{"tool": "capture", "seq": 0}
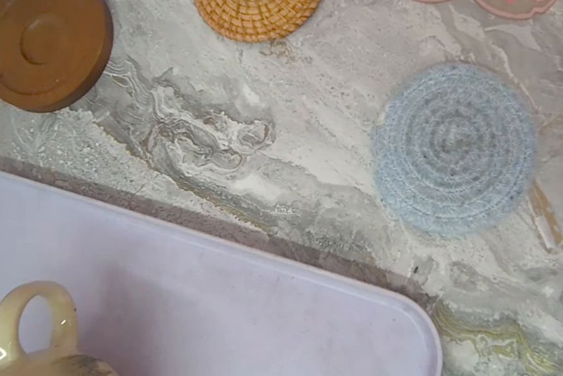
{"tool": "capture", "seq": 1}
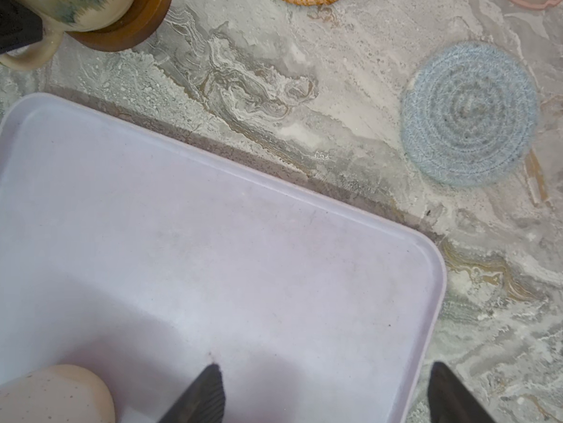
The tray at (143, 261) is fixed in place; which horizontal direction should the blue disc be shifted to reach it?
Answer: left
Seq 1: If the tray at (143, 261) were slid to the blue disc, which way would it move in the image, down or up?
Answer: up
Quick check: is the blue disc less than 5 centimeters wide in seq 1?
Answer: no
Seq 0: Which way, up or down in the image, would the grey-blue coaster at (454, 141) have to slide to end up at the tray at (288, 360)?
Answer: down
